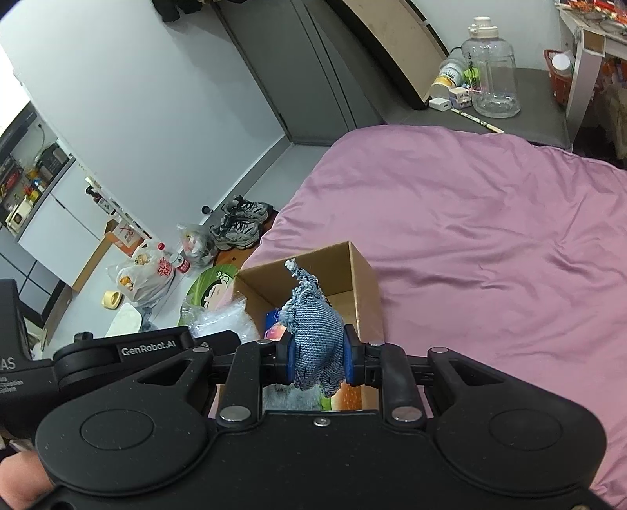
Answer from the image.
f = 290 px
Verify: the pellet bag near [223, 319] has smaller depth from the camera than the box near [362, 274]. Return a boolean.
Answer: True
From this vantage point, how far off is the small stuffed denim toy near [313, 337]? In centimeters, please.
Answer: 12.2 cm.
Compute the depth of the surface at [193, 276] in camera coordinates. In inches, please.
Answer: 49.5 in.
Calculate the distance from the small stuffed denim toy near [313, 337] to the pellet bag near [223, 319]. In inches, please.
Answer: 4.8 in.
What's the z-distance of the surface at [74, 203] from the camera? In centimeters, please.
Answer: 162.8 cm.
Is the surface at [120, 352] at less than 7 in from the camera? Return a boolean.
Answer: True
